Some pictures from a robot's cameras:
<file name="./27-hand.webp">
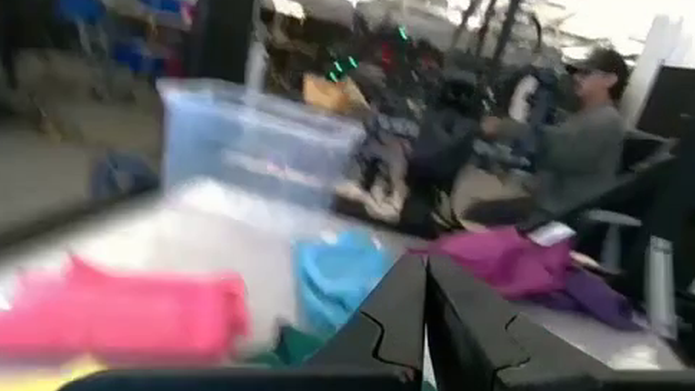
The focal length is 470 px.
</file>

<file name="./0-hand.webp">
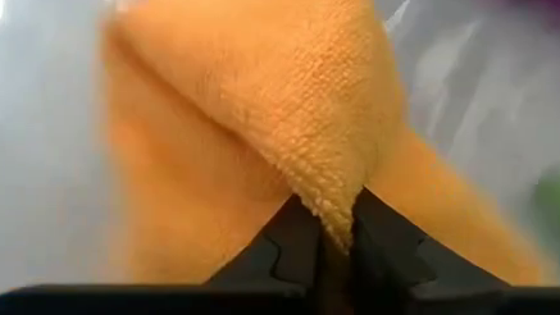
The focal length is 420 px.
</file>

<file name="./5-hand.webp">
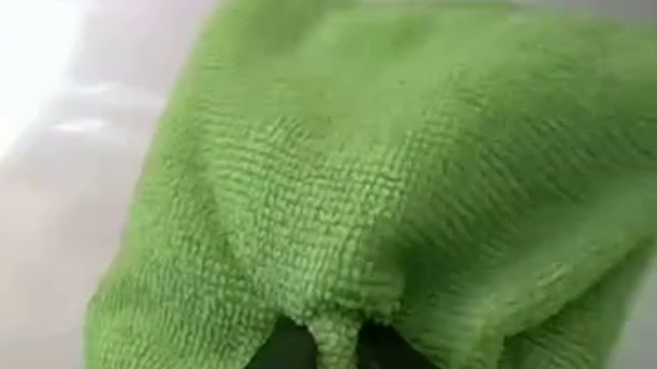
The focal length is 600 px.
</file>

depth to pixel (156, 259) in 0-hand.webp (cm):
16
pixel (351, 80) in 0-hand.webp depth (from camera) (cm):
12
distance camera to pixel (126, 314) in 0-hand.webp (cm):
4
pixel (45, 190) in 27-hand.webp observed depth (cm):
262
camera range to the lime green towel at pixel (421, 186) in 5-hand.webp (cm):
10
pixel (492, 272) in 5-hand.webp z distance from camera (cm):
11
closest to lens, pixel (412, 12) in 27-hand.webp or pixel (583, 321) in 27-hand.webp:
pixel (583, 321) in 27-hand.webp
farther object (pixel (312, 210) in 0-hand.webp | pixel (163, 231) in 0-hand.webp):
pixel (163, 231) in 0-hand.webp
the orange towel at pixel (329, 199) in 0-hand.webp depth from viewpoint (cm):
9
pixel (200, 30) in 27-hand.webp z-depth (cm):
340
